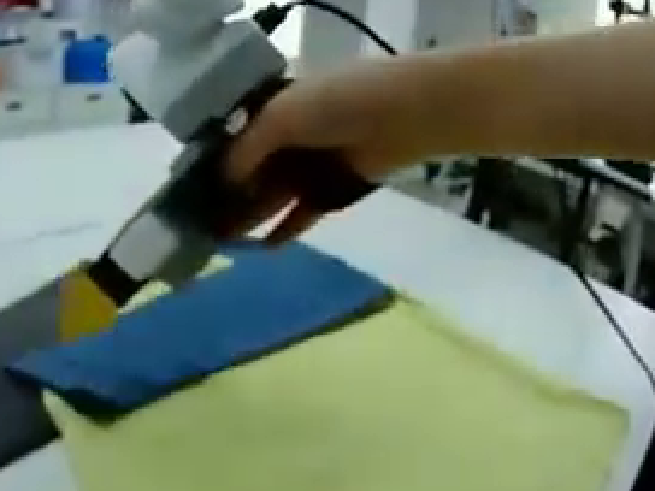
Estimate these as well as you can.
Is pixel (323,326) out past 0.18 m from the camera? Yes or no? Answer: Yes
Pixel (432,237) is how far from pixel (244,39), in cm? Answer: 49.5 cm
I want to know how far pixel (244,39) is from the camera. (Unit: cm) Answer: 21.0 cm
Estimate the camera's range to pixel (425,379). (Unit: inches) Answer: 14.2 in
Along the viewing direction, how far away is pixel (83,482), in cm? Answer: 21.5 cm
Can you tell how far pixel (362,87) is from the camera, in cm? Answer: 21.2 cm
